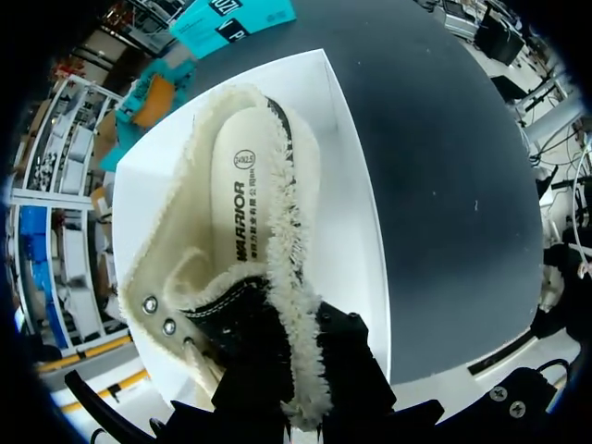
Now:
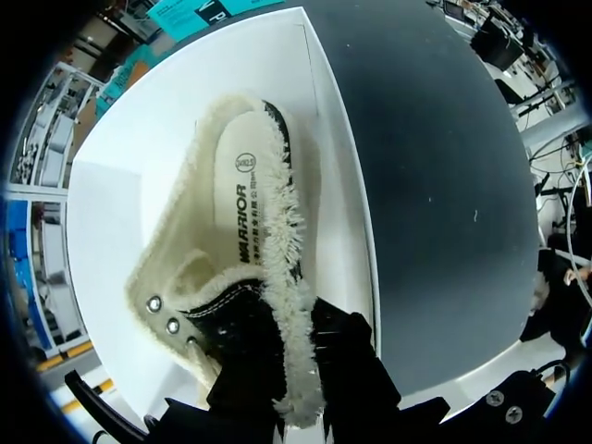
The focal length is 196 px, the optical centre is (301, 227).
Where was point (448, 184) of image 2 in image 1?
[449, 183]
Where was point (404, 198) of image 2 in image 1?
[409, 197]
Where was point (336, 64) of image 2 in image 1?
[344, 77]
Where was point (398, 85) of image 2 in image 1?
[400, 94]
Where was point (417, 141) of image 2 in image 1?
[419, 145]
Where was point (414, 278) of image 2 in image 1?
[421, 270]
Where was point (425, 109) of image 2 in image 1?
[427, 115]
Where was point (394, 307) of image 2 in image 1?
[403, 297]
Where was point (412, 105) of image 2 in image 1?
[414, 112]
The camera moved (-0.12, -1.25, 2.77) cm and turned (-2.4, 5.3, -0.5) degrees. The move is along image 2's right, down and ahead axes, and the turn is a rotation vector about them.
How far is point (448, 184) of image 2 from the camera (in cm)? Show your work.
Match in image 1: (449, 183)
Lens distortion: too large to triangulate
Depth ≈ 17.5 cm
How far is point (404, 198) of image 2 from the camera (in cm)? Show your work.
Match in image 1: (409, 197)
Lens distortion: too large to triangulate
Depth ≈ 18.3 cm
